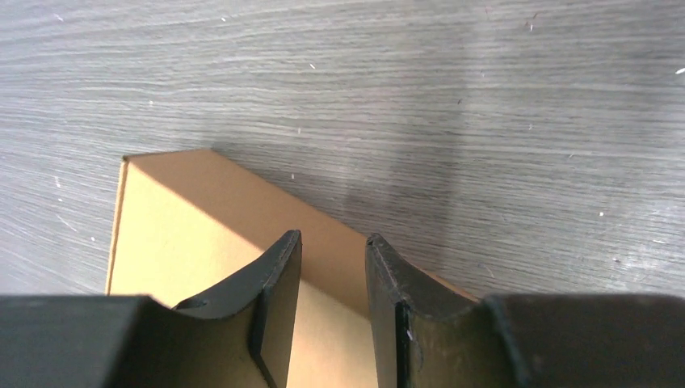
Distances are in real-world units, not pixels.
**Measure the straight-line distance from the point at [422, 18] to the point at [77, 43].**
272 mm

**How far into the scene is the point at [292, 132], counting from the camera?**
202 mm

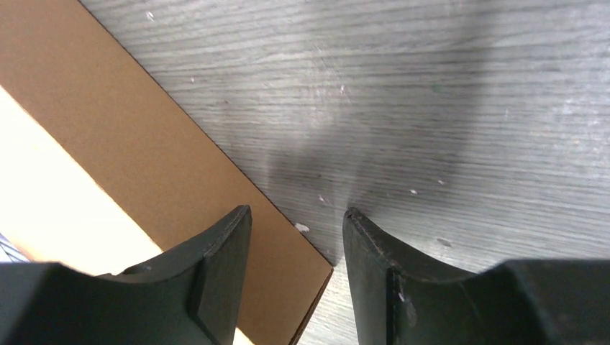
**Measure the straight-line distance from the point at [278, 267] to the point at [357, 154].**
68 mm

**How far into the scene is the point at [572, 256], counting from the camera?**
111 mm

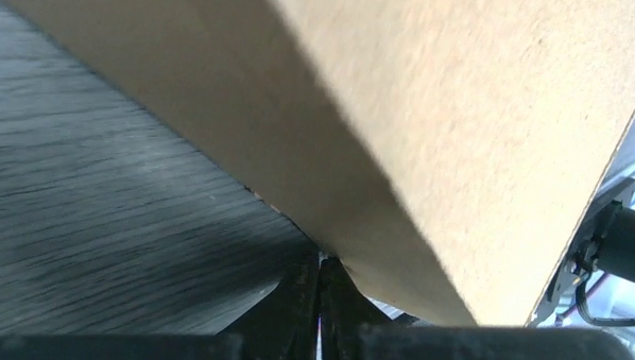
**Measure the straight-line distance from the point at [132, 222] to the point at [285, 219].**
46 mm

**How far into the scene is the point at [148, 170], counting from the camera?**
102 mm

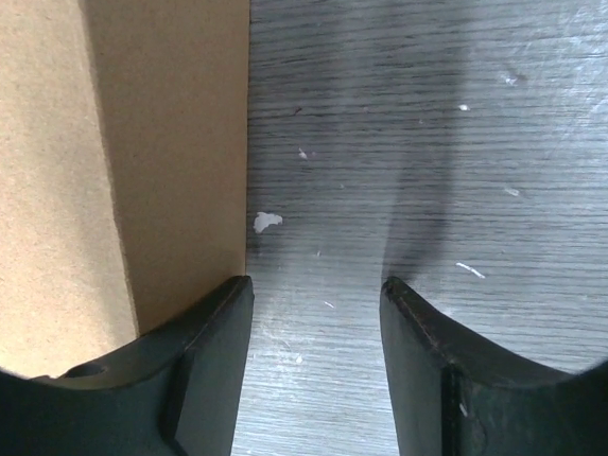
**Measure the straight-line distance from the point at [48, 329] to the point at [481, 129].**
116 mm

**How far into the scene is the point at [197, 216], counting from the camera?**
118 mm

